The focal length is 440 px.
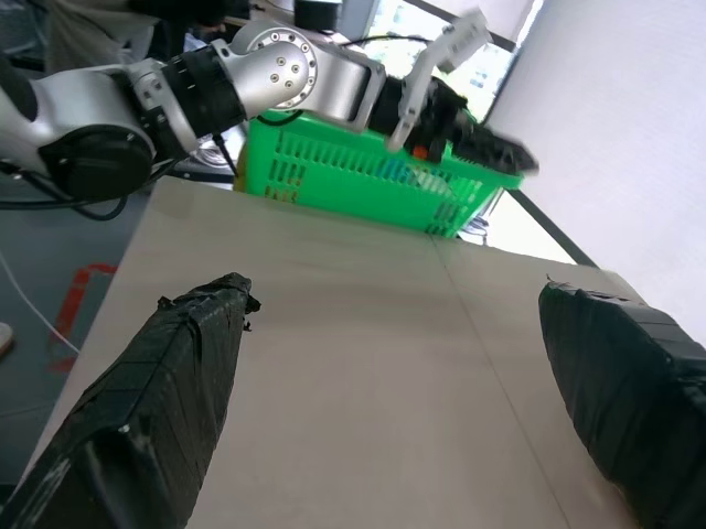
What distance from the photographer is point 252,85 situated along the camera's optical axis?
30.5 centimetres

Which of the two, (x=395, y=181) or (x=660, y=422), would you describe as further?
(x=395, y=181)

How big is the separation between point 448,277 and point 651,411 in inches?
20.16

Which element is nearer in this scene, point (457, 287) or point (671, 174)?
point (457, 287)

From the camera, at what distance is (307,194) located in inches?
22.27

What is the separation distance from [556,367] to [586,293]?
0.74 inches

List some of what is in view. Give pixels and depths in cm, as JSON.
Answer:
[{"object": "green basket", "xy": [364, 182], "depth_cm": 55.8}]

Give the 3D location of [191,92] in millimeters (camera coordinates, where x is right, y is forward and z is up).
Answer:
(-108, 293, 118)

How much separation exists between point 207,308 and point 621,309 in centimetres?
7.3

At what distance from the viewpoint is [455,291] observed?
1.790 feet

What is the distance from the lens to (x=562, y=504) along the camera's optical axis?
0.344 meters

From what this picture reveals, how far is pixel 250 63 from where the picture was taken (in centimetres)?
30.2

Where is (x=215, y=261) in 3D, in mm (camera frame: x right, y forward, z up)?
(-136, 440, 4)

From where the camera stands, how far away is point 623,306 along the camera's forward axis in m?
0.076

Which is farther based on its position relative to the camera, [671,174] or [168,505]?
[671,174]

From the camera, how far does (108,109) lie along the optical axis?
0.272 metres

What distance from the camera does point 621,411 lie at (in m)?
0.071
